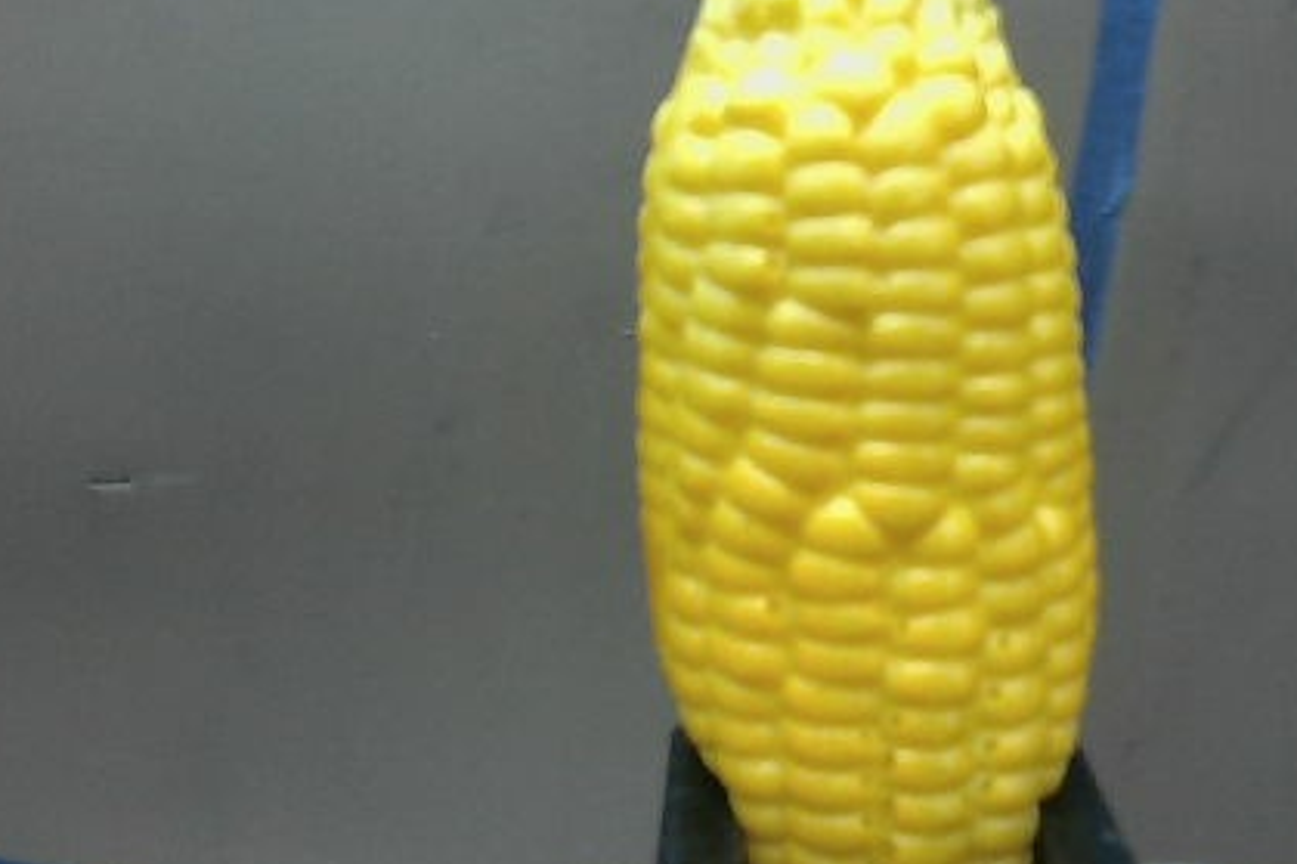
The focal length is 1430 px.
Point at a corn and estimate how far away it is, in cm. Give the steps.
Position in the image: (862, 397)
Opposite edges: (642, 377), (1078, 360)
Span in pixels = √((1078 − 642)² + (377 − 360)²) = 436 px
Real span ≈ 3.9 cm
Distance = focal length × real span / span in pixels = 1430 × 3.9 / 436 = 12.8 cm
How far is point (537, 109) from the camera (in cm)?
27.8
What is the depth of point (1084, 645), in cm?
13.5
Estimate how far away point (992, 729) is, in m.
0.128
